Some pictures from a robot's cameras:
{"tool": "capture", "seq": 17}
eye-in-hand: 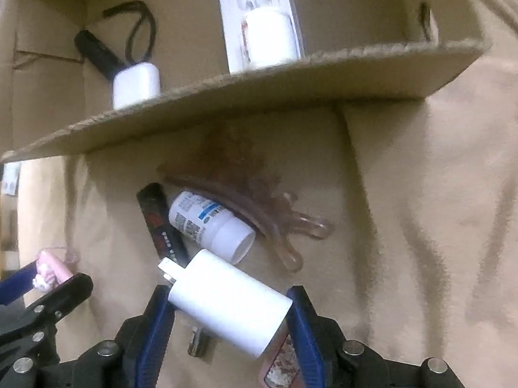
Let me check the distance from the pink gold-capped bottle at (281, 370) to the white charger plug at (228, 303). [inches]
~2.6 inches

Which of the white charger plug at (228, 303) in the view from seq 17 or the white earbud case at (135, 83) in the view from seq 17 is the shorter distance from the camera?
the white charger plug

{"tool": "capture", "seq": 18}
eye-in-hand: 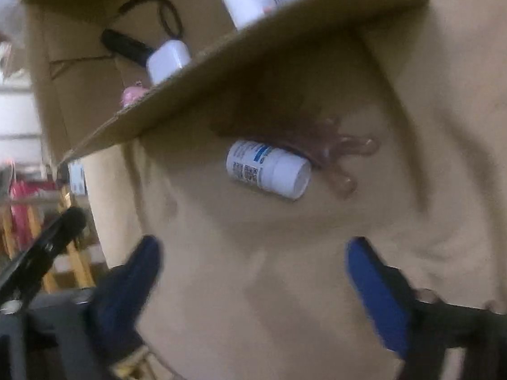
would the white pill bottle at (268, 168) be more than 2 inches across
no

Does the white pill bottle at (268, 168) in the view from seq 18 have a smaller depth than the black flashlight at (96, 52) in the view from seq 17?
yes

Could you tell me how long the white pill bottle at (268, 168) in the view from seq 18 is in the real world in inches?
~2.1 inches

